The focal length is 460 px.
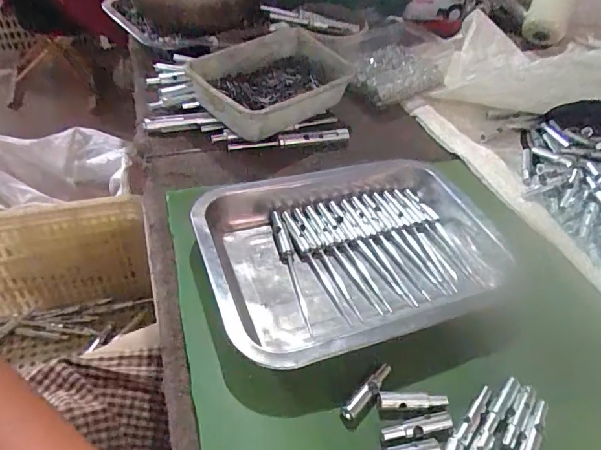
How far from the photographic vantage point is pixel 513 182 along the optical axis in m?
0.529

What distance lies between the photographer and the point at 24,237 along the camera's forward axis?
0.868 meters

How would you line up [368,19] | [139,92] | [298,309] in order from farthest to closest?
[368,19], [139,92], [298,309]

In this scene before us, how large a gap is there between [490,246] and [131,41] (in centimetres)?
55.2

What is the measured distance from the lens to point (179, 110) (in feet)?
1.857

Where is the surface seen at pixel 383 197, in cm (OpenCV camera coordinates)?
(8.5, -2.8, 47.3)

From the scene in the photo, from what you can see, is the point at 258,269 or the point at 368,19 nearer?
the point at 258,269

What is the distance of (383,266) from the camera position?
1.379ft

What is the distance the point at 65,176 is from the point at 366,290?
3.001 ft

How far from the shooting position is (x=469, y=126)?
0.600 metres

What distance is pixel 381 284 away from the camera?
402 mm

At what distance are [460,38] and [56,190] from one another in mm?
876

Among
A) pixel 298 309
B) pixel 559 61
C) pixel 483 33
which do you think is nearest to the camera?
pixel 298 309

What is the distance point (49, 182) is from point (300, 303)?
85.8 centimetres

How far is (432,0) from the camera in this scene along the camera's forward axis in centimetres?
76.5

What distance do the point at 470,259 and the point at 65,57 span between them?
1659 mm

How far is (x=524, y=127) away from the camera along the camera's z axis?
0.610 metres

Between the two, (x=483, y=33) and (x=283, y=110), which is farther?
(x=483, y=33)

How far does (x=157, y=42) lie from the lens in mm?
624

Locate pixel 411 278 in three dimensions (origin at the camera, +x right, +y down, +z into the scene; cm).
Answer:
(10.0, 4.8, 41.5)

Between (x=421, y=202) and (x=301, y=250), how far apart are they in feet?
0.472

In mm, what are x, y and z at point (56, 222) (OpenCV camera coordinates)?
(-450, -5, 849)

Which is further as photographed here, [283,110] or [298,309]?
[283,110]
